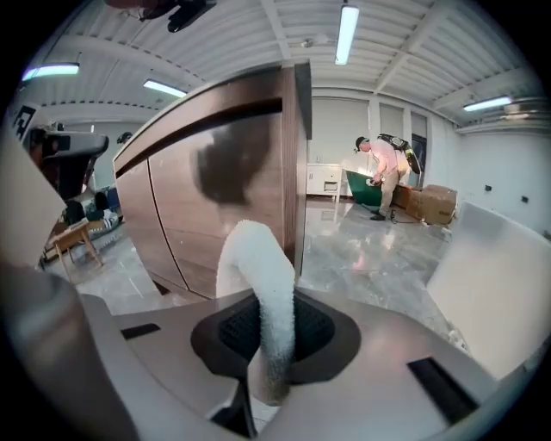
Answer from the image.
Is pixel (347,266) further back in the scene than pixel (376,282)? True or false?
Answer: True
Is pixel (331,205) further back in the scene than pixel (393,240)? True or false?
Answer: True
Is pixel (327,129) further back in the scene than pixel (308,227)? True or false?
Answer: True
How far is pixel (252,107) from me, looking through this camera (centimetres)? Round it. Digits only.
Answer: 16
Find the distance between pixel (347,266) and pixel (376,282). Give it in centimetres. Round it. Digits only.
Answer: 25
